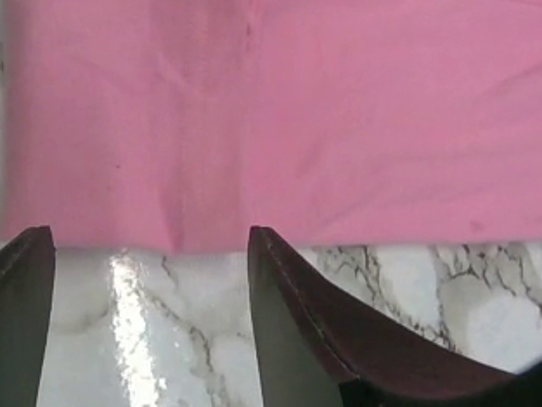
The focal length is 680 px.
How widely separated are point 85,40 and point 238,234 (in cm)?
8.7

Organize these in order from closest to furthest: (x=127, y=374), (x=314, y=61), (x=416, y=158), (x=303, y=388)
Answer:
(x=303, y=388), (x=127, y=374), (x=314, y=61), (x=416, y=158)

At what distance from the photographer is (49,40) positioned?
8.72 inches

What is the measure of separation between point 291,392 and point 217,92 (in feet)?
0.53

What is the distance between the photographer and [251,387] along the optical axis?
0.27 m

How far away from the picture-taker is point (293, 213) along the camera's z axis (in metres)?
0.27

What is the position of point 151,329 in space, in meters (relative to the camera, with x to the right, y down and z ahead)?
(-0.045, 0.047, 0.256)

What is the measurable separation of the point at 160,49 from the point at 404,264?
137 millimetres

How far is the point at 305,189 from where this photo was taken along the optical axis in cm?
27.3

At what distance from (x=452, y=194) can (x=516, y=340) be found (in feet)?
0.24

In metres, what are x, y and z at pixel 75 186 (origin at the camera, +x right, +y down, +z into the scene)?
(-0.067, -0.006, 0.227)

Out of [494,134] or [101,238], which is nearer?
[101,238]

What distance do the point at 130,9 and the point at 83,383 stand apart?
0.14 metres

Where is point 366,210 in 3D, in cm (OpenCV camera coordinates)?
(3.7, 0.2, 28.4)

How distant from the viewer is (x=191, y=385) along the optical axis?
0.26 metres

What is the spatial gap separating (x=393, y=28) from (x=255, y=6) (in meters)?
0.06

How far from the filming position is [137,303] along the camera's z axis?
25.4cm

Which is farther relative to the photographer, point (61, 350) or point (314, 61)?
point (314, 61)

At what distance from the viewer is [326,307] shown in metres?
0.10

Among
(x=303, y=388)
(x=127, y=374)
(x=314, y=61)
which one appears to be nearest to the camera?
(x=303, y=388)

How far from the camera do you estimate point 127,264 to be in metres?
0.25

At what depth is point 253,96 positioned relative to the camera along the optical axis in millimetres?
263
